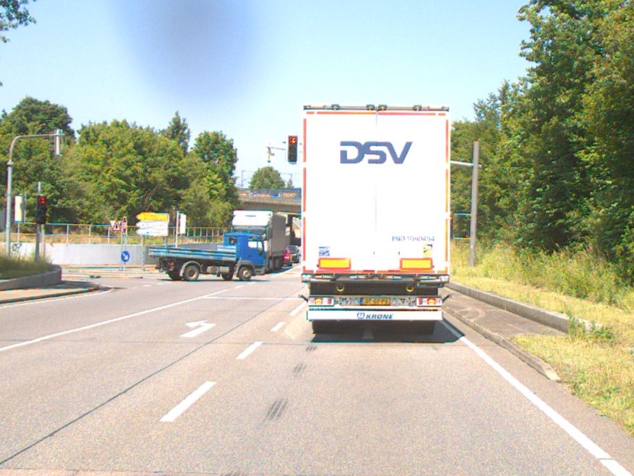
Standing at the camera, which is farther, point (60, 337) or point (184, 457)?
point (60, 337)

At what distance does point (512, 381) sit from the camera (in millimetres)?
13162

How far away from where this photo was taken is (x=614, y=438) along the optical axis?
29.4ft

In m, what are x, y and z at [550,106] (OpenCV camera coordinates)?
(7.57, -4.05, 35.31)

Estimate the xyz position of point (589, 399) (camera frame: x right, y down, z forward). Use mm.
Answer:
(2950, 1659, 11747)

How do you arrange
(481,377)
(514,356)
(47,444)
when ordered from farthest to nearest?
(514,356), (481,377), (47,444)

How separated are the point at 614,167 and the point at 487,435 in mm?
21971

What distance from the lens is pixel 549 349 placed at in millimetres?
16067

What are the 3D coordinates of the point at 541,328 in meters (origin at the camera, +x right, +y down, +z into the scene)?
(4.37, 1.68, 21.19)

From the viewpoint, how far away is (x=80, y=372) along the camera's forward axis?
13960 millimetres

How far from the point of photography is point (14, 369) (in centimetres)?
1425

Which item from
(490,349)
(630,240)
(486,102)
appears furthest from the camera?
(486,102)

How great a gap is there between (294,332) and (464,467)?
1391cm

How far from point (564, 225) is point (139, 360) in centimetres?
2435

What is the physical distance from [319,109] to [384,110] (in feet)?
3.66

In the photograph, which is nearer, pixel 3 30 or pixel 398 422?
pixel 398 422

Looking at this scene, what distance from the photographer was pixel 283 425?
32.1ft

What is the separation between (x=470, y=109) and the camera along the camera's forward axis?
66.4 metres

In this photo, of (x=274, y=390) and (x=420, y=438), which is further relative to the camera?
(x=274, y=390)

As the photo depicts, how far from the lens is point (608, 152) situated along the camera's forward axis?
28980 mm

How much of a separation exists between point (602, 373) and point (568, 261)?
18544mm

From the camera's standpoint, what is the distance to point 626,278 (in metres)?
25.5

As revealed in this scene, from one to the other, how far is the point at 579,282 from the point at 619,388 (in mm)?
16259
